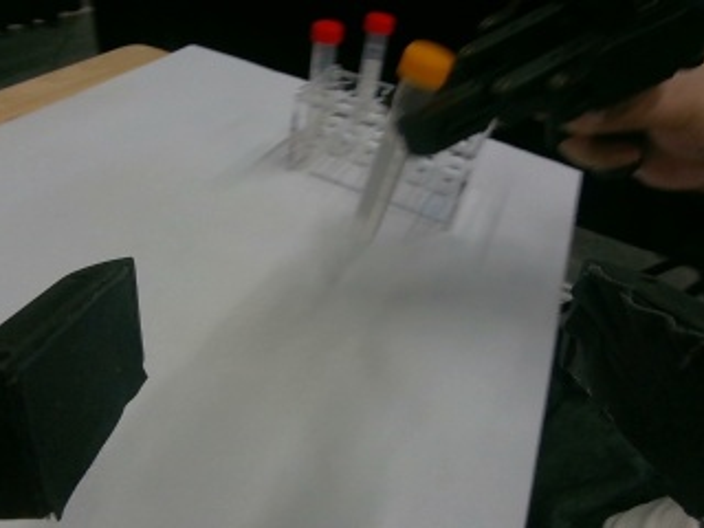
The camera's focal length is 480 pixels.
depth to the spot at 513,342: 326 millimetres.
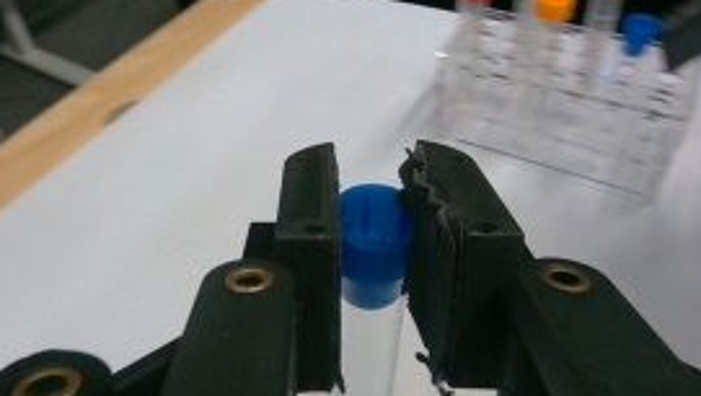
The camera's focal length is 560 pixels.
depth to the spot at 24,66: 1666 millimetres.
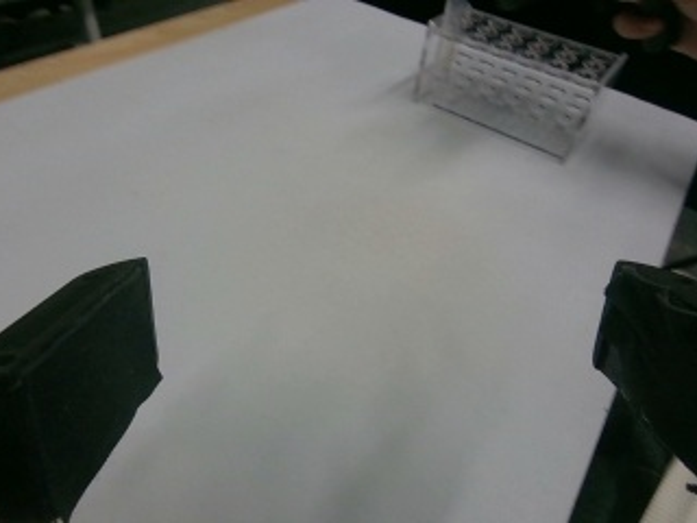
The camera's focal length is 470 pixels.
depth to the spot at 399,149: 407 millimetres.
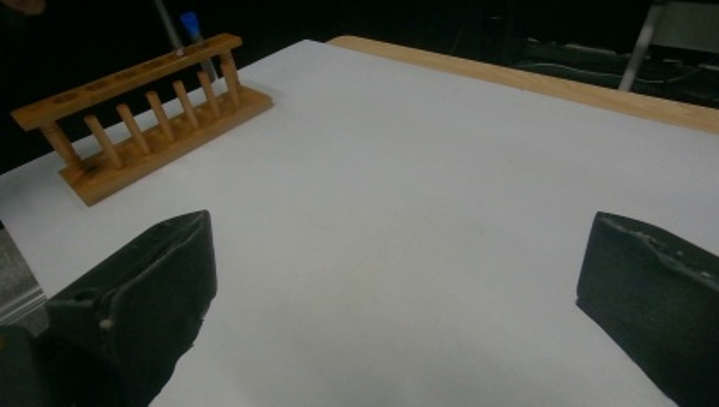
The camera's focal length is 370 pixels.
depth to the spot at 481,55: 1614 millimetres.
